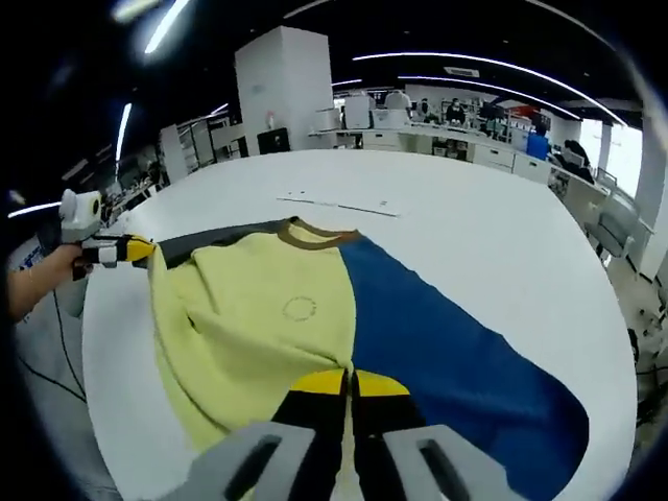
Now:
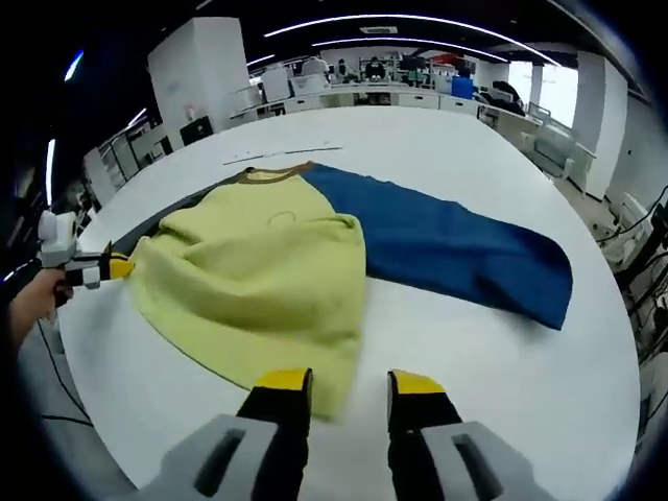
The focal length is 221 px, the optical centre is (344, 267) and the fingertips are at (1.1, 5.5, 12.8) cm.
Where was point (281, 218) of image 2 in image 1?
[300, 305]
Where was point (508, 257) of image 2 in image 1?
[528, 430]
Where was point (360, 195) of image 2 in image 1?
[394, 297]
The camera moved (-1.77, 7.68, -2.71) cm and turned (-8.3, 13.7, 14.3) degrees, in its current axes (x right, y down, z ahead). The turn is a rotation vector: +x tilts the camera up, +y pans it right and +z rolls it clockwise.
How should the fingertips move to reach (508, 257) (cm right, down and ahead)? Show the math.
In image 1: (528, 430)
Lens distortion: too large to triangulate
Depth ≈ 16.0 cm
Right of the camera ≈ 14.8 cm
Down from the camera ≈ -0.9 cm
From the fingertips = (right, down, depth) − fingertips = (14.8, -0.9, 16.0) − (1.1, 5.5, 12.8) = (13.7, -6.4, 3.2) cm
Would the fingertips close on that exact spot? no
